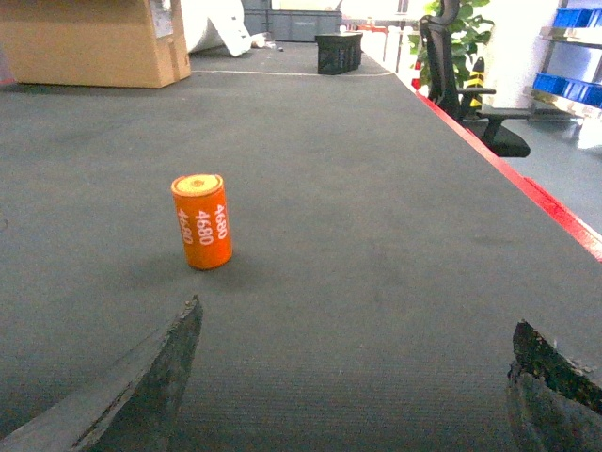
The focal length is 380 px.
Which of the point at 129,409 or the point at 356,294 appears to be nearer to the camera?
the point at 129,409

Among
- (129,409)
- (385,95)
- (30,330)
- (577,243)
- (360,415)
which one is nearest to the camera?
(129,409)

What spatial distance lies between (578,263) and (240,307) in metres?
0.340

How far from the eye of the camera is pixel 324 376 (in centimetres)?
26.7

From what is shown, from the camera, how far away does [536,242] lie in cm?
41.4

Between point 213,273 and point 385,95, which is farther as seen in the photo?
point 385,95

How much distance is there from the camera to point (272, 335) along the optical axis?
0.960ft

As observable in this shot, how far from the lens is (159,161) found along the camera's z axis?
1.994ft

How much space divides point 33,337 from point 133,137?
1.700 ft

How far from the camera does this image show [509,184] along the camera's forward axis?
558 millimetres

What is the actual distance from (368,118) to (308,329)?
68.9cm

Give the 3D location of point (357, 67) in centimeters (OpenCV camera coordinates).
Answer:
(20.6, -69.2, 155.4)

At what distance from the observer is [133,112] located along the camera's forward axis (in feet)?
2.849

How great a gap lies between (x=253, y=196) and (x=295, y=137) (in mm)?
277

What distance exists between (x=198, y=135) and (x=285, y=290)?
0.509 metres

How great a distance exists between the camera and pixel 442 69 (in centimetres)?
178.6

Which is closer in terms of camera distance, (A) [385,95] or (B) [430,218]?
(B) [430,218]

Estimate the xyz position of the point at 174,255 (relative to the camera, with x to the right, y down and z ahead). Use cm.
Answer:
(-13.4, 2.1, 37.8)

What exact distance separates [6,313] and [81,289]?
0.055 meters

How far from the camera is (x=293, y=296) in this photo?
13.00 inches

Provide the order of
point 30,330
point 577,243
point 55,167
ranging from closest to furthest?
point 30,330
point 577,243
point 55,167

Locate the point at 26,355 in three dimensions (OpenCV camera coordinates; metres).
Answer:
(-0.206, 0.089, 0.275)

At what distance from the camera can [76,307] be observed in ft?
1.032
